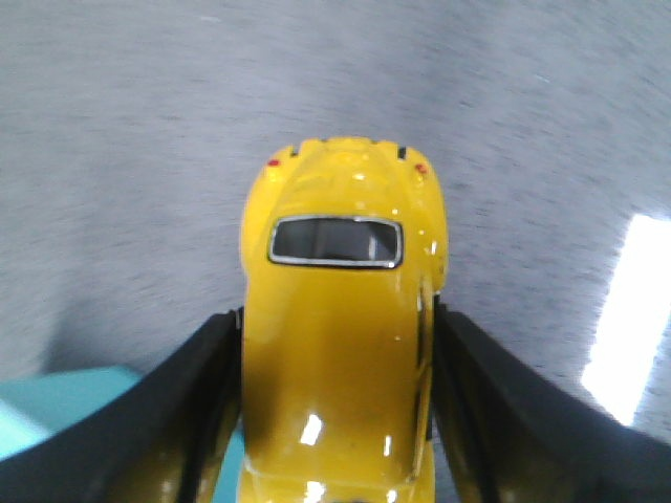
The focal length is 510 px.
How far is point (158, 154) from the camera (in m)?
0.32
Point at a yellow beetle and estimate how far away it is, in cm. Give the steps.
Location: (343, 236)
Edge pixels: (245, 319), (432, 321)
Span in pixels = sqrt((432 - 245)^2 + (321 - 319)^2) = 187 px
Real span: about 3.9 cm
Depth = focal length * real span / span in pixels = 510 * 3.9 / 187 = 10.6 cm
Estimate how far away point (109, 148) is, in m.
0.33
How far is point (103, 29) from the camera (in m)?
0.34
